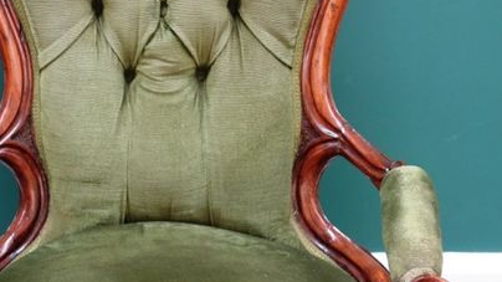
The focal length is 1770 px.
the carved walnut frame camera range = 2.37 meters
farther from viewpoint the spot at (9, 3) vs the spot at (462, 181) = the spot at (462, 181)
the spot at (22, 92) distance from viewpoint = 2.35 meters
d(the carved walnut frame at (313, 155), the armchair at (172, 222)) = 0.21 meters
